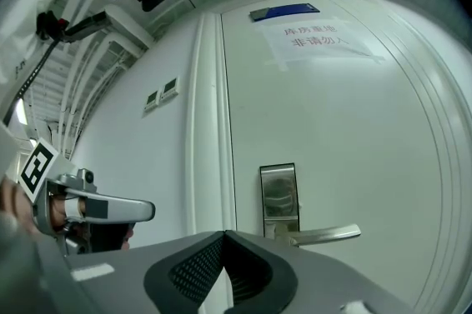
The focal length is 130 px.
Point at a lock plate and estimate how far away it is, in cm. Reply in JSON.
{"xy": [279, 196], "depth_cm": 22.7}
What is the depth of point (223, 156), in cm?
29.3
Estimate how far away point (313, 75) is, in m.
0.224
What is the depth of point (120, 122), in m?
0.592
